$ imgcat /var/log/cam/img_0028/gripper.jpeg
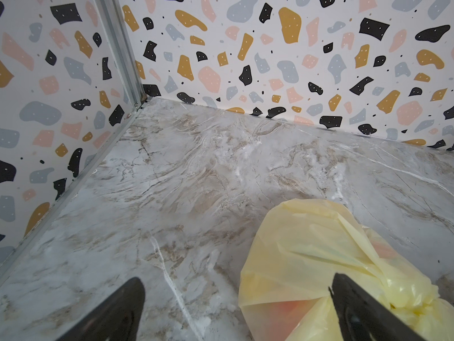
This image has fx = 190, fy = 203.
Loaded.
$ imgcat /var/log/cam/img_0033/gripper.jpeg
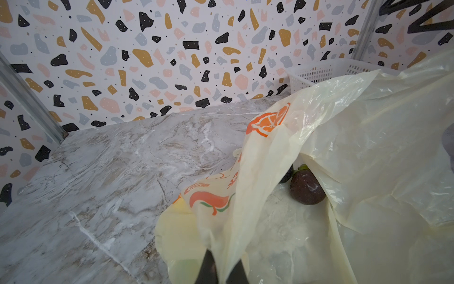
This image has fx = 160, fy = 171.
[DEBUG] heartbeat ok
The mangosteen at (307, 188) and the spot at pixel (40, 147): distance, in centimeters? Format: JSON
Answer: {"result_cm": 78.4}
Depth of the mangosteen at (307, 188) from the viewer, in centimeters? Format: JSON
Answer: {"result_cm": 27.3}
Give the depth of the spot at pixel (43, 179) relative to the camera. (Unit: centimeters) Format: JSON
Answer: {"result_cm": 40.6}
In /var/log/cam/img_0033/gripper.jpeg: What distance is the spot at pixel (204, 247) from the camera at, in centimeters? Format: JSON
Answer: {"result_cm": 19.1}
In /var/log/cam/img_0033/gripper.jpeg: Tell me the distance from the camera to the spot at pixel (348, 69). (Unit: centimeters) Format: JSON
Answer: {"result_cm": 57.7}
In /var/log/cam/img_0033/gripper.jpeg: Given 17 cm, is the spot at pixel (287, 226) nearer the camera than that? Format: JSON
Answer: {"result": false}
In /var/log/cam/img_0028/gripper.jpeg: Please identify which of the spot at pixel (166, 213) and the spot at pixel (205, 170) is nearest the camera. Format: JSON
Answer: {"result": "spot at pixel (166, 213)"}
